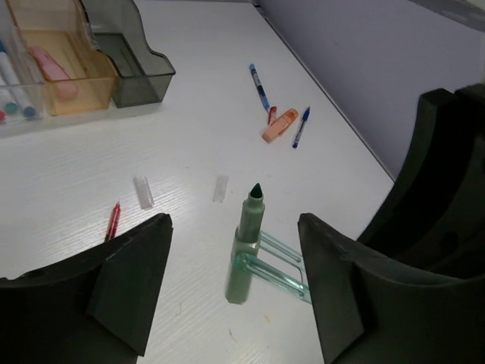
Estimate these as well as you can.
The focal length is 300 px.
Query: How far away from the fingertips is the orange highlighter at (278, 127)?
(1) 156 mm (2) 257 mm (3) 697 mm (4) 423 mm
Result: 4
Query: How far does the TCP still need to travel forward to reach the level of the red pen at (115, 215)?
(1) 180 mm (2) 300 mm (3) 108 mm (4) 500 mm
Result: 3
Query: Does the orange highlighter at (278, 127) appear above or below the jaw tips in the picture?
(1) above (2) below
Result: 1
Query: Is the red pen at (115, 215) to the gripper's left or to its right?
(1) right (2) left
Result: 2
